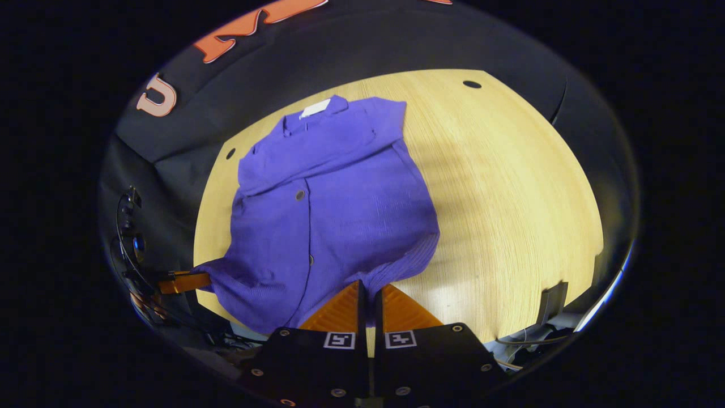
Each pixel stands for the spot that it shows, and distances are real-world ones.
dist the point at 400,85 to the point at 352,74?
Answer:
That's roughly 15.8 cm.
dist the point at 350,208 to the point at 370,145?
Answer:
That's roughly 12.6 cm.
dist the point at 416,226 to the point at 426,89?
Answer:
That's roughly 41.2 cm.
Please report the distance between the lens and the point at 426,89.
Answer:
Looks like 35.5 cm.
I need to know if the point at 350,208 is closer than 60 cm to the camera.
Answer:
Yes.
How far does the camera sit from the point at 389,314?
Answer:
Around 9.3 cm.
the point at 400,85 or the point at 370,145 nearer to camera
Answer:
The point at 370,145, it seems.
